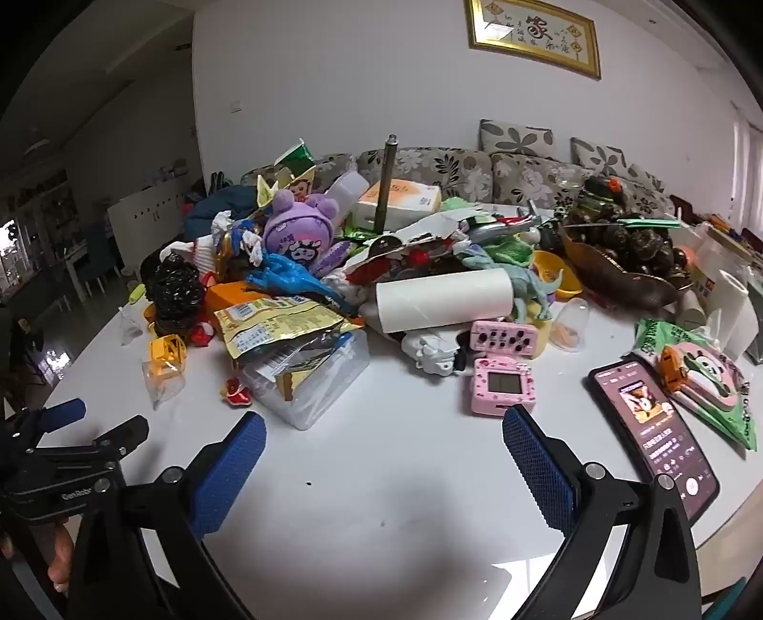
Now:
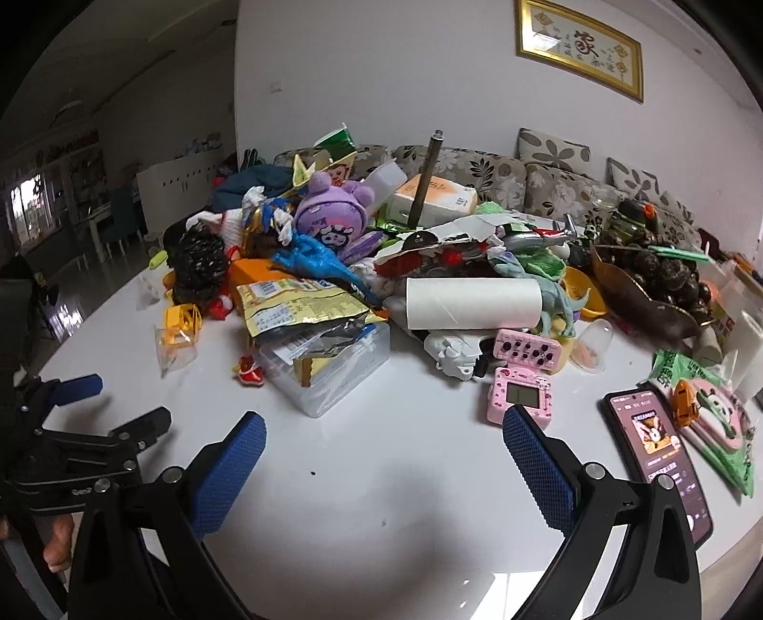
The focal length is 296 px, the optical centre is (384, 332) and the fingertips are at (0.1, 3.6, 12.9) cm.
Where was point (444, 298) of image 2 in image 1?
[415, 299]
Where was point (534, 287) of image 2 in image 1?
[503, 276]
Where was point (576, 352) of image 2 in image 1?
[555, 334]
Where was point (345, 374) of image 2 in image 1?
[328, 384]
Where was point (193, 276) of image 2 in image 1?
[172, 307]
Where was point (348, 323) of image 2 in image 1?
[325, 334]
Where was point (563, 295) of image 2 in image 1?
[535, 279]
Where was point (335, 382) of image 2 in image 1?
[320, 393]
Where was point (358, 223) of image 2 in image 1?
[325, 235]
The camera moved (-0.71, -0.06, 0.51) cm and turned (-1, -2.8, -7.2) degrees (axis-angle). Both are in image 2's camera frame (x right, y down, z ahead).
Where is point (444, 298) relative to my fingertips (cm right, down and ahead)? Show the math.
Same point in image 1: (415, 299)
Lens distortion: too large to triangulate
Depth ~ 21.3 cm
Right of the camera = (x - centre x) * depth / focal length = (444 - 384) * 21.3 / 296 = 4.3 cm
Down from the camera = (y - centre y) * depth / focal length = (298 - 332) * 21.3 / 296 = -2.4 cm
Offset = (right, down, depth) - fingertips = (4.3, -2.4, 21.3) - (0.1, 3.6, 12.9) = (4.2, -6.0, 8.4) cm
Would closing now pinch that exact spot? no
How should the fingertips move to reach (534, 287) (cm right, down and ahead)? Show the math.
Same point in image 1: (503, 276)
Lens distortion: too large to triangulate
Depth ~ 20.4 cm
Right of the camera ~ 11.5 cm
Down from the camera ~ -3.5 cm
Offset = (right, down, depth) - fingertips = (11.5, -3.5, 20.4) - (0.1, 3.6, 12.9) = (11.4, -7.1, 7.5) cm
Would closing now pinch that exact spot? no
